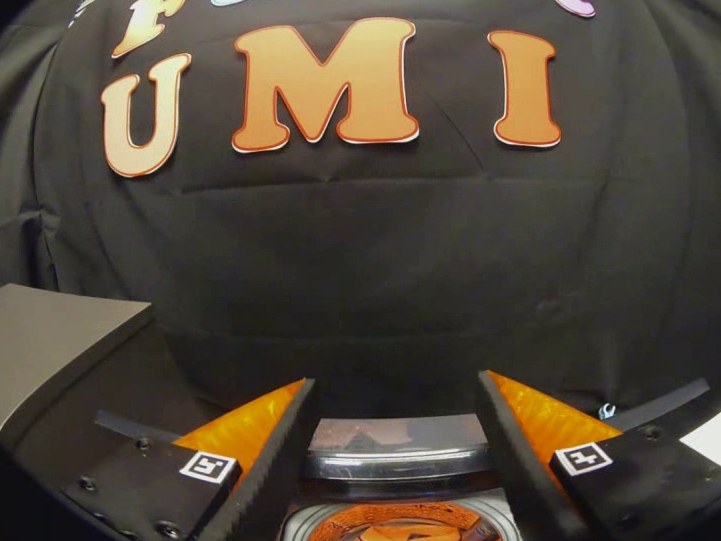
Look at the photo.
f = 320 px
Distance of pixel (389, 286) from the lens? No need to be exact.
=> approximately 0.69 m
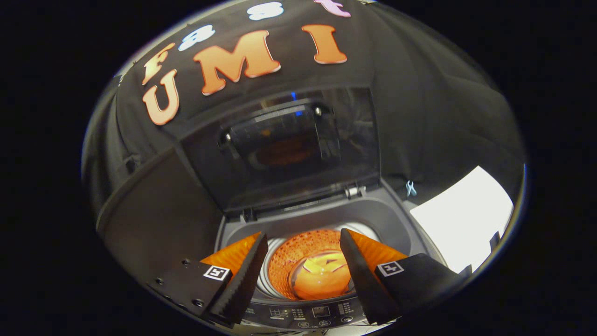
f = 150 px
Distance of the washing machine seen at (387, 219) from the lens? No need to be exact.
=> approximately 0.27 m
